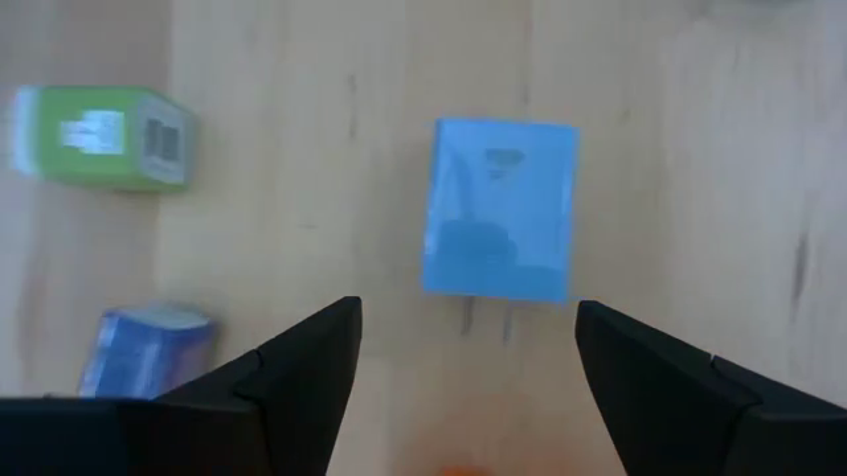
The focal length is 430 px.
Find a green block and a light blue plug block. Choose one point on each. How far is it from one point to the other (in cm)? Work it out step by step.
Green block: pixel (101, 136), depth ~ 13.2 cm
Light blue plug block: pixel (504, 163), depth ~ 13.1 cm
Offset across the image ~ 12.6 cm
Depth offset = 13.2 - 13.1 = 0.1 cm
Total distance = sqrt(offset across the image**2 + depth offset**2) = sqrt(12.6**2 + 0.1**2) = 12.6 cm
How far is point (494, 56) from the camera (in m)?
0.159
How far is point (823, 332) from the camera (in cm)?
14.9
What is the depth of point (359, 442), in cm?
15.7
